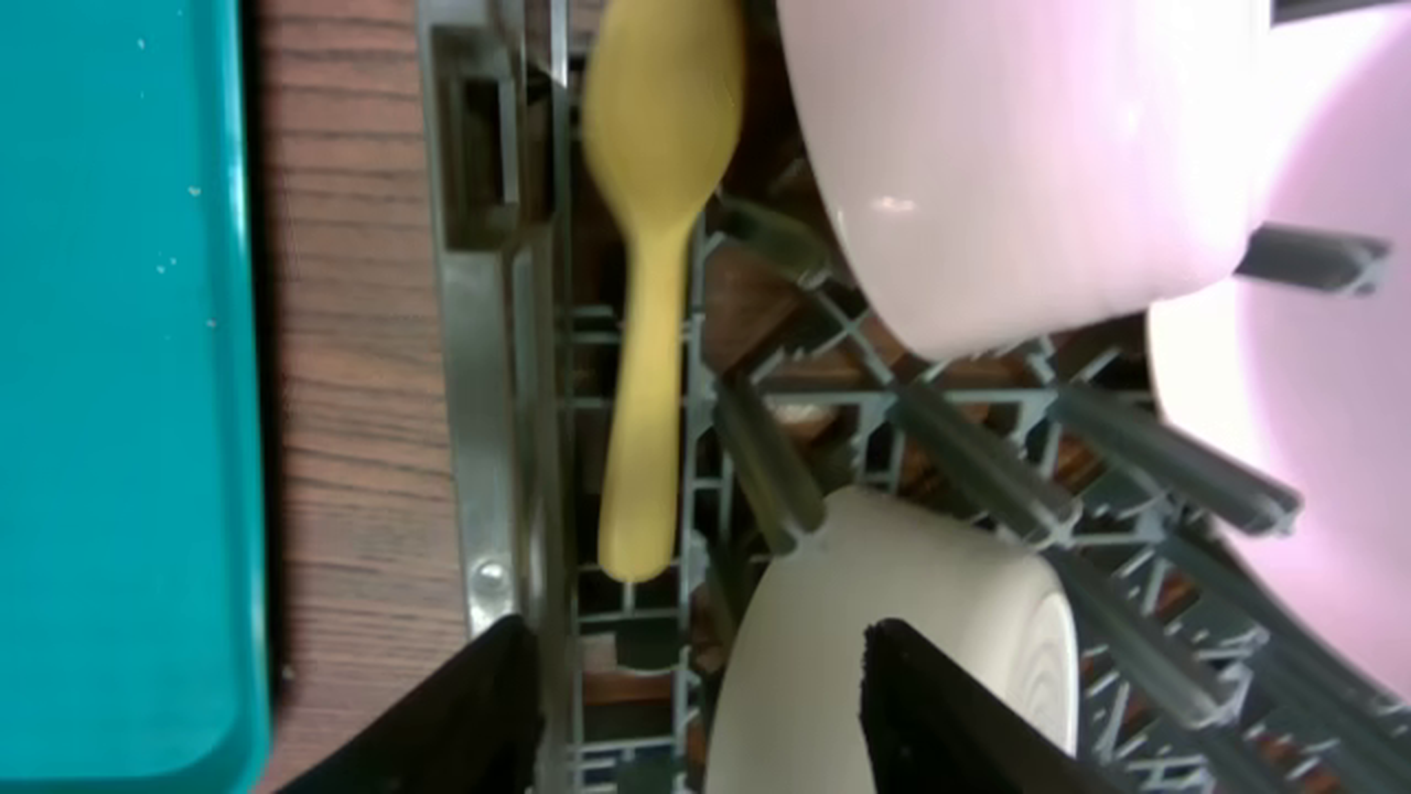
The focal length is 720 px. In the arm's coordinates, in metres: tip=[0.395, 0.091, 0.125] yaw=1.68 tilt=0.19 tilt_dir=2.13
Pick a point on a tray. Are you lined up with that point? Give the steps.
Tray: at (135, 687)
Going straight down, the gripper lands at: (627, 361)
Error right in the image: about -0.160 m
Error up in the image: about -0.100 m
Image right, in the arm's axes = (cos(yaw), sin(yaw)) = (cos(1.68), sin(1.68)) = (-0.109, 0.994)
Image up, in the arm's axes = (-sin(yaw), cos(yaw)) = (-0.994, -0.109)
Move = error right * image right + error up * image up = -0.160 * (-0.109, 0.994) + (-0.100) * (-0.994, -0.109) = (0.117, -0.148) m
Goal = tip + move = (0.395, 0.091) + (0.117, -0.148) = (0.512, -0.057) m
Length of the move = sqrt(0.117^2 + (-0.148)^2) = 0.189 m
Lined up (within 0.02 m)? 0.189 >= 0.02, so no
